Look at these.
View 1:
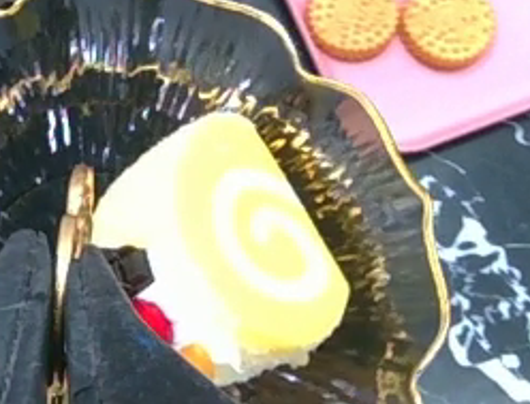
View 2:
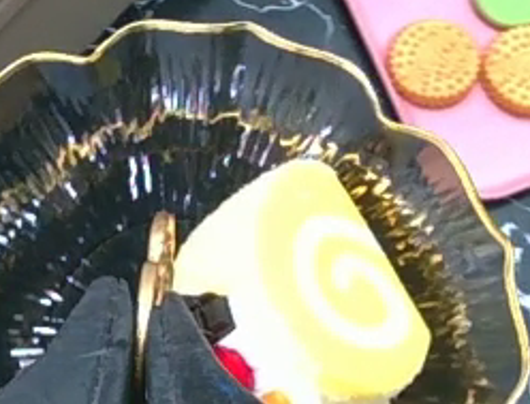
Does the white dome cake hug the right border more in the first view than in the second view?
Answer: No
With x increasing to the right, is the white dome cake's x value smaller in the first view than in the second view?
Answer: Yes
